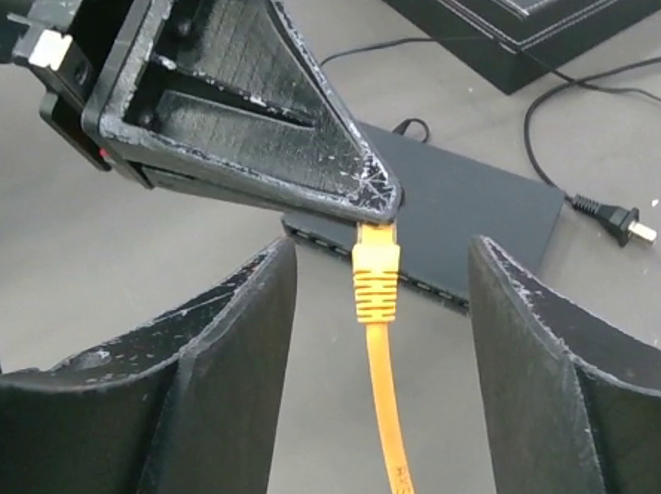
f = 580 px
The gap between the jaw tips and the orange plug located at x=375, y=258 is about 2.1 cm.
Compared with the jaws, the dark grey switch located at x=479, y=203 is off to the right.
In the pointing direction, the distance still to close between the jaws and the dark grey switch located at x=479, y=203 is 14.6 cm.
